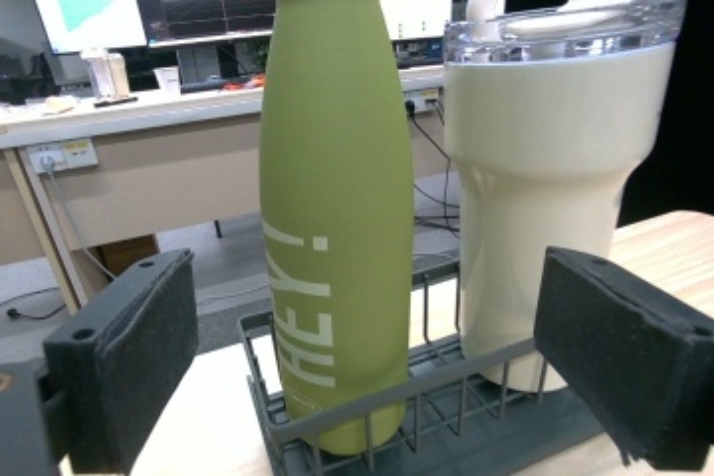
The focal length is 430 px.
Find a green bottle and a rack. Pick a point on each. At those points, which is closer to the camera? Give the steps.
Green bottle: at (338, 201), depth ≈ 16.7 cm
Rack: at (480, 429), depth ≈ 27.3 cm
Depths: 16.7 < 27.3
Closer to the camera: green bottle
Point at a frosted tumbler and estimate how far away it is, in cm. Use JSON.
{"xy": [556, 72], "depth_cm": 17.6}
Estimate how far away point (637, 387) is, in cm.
7.3
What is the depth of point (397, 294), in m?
0.20
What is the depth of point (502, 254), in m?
0.23
